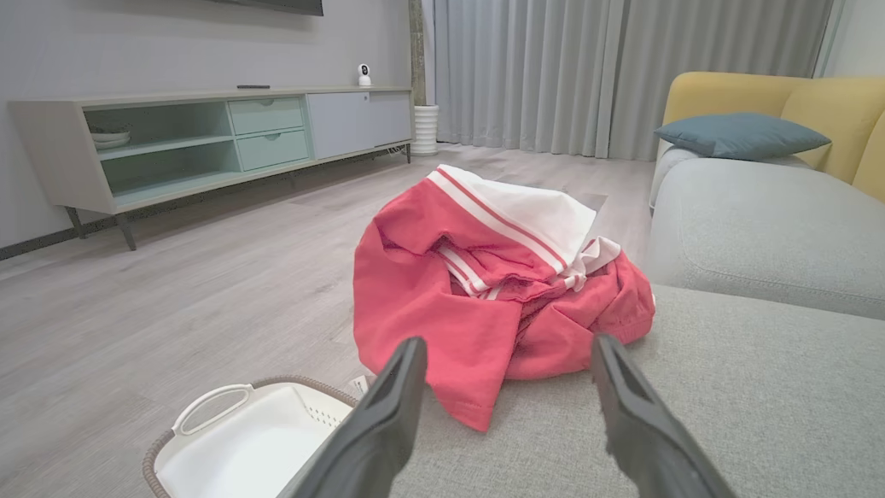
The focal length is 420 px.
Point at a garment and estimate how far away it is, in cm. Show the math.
Position in the image: (481, 279)
Edges: (361, 360), (593, 218)
Apparent span = sqrt((593 - 361)^2 + (360 - 218)^2) = 272 px
Actual span: about 21.6 cm
Depth = focal length * actual span / apparent span = 420 * 21.6 / 272 = 33.4 cm
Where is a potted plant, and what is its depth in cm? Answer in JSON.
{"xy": [424, 143], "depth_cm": 330.5}
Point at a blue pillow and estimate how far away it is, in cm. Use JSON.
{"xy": [739, 134], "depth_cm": 155.6}
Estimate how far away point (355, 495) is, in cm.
6.6
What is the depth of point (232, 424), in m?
0.621
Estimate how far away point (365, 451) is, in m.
0.072
